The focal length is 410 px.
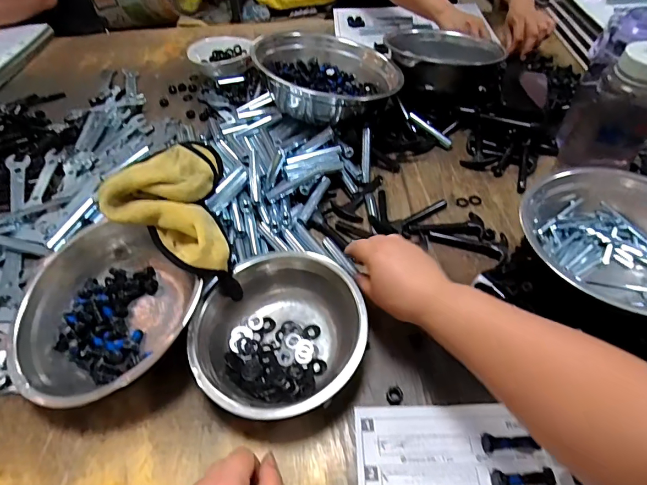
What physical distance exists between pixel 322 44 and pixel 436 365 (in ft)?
1.873

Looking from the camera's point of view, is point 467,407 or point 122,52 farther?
point 122,52

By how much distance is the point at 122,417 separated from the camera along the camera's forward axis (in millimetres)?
434

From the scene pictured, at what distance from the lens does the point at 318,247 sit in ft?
1.857

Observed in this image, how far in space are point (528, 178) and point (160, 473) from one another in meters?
0.648

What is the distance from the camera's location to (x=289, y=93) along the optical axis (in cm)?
64.7

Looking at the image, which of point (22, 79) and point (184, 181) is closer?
point (184, 181)

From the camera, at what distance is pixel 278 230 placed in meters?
0.559

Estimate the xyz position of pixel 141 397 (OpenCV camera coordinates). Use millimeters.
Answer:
(-199, 169, 448)

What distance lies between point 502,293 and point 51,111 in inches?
35.03

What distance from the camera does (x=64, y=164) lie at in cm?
70.1

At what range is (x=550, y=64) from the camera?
87.7cm

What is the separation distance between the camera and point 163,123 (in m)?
0.778

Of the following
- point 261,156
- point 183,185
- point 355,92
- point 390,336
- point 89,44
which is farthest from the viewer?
point 89,44

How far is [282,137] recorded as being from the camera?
2.243ft

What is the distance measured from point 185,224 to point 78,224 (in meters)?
0.250

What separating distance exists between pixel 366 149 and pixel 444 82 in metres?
0.226

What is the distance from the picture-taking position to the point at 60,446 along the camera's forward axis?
0.417 metres

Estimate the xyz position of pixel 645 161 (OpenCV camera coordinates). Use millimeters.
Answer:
(512, -129, 654)

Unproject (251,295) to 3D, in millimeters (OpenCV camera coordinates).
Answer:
(-86, 63, 490)

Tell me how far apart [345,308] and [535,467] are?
233mm

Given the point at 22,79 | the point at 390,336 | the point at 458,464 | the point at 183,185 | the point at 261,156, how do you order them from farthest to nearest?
the point at 22,79, the point at 261,156, the point at 183,185, the point at 390,336, the point at 458,464

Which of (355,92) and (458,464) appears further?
(355,92)
